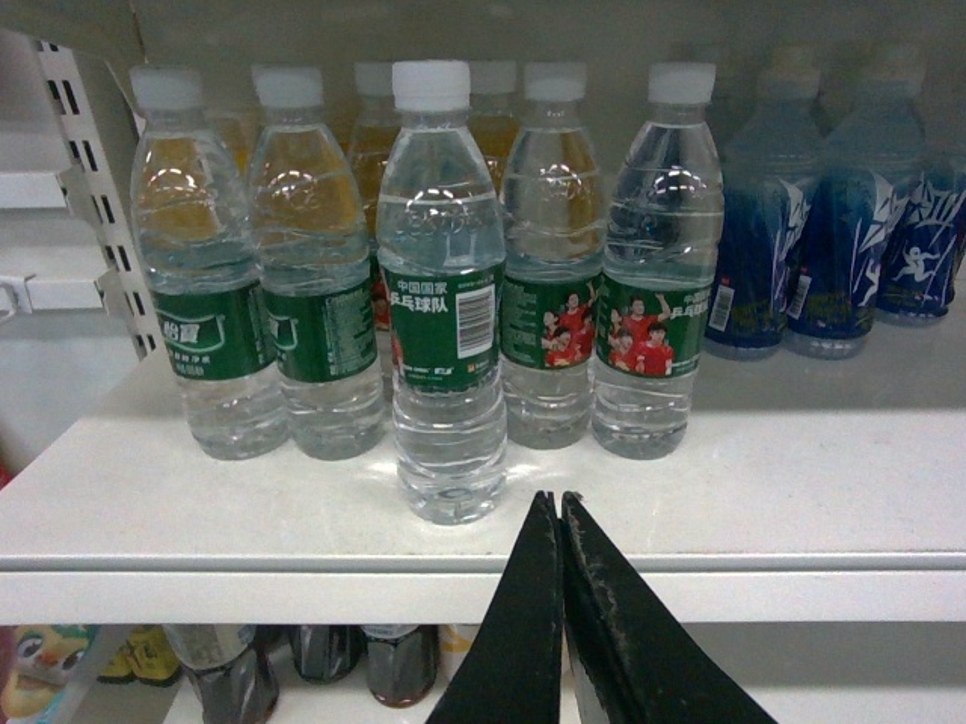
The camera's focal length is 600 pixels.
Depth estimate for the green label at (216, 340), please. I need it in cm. 33.9 centimeters or so.
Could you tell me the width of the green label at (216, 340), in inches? Roughly 2.2 inches.
